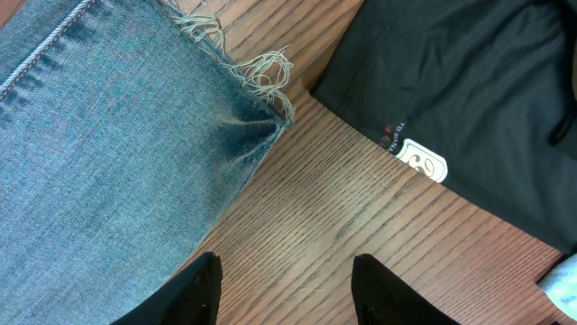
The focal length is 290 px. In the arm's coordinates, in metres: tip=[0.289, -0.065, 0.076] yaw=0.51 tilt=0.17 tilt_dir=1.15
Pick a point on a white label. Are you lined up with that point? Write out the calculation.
White label: at (416, 154)
Where the gripper would land: (267, 174)
Gap right in the image ≈ 0.090 m
Gap up in the image ≈ 0.011 m
Image right, in the arm's axes = (cos(yaw), sin(yaw)) = (cos(0.51), sin(0.51)) = (0.873, 0.488)
Image up, in the arm's axes = (-sin(yaw), cos(yaw)) = (-0.488, 0.873)
Move = gap right × image right + gap up × image up = 0.090 × (0.873, 0.488) + 0.011 × (-0.488, 0.873) = (0.073, 0.054) m
Target = tip + move = (0.289, -0.065) + (0.073, 0.054) = (0.362, -0.011) m
Distance to move = √(0.073² + 0.054²) = 0.091 m
Lined up (within 0.02 m)? 0.091 ≥ 0.02, so no
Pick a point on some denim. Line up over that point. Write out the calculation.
Denim: at (139, 134)
Where the gripper would land: (267, 174)
Gap right in the image ≈ -0.069 m
Gap up in the image ≈ 0.026 m
Image right, in the arm's axes = (cos(yaw), sin(yaw)) = (cos(0.51), sin(0.51)) = (0.873, 0.488)
Image up, in the arm's axes = (-sin(yaw), cos(yaw)) = (-0.488, 0.873)
Move = gap right × image right + gap up × image up = -0.069 × (0.873, 0.488) + 0.026 × (-0.488, 0.873) = (-0.073, -0.011) m
Target = tip + move = (0.289, -0.065) + (-0.073, -0.011) = (0.216, -0.076) m
Distance to move = √((-0.073)² + (-0.011)²) = 0.074 m
Lined up already (within 0.02 m)? 0.074 ≥ 0.02, so no
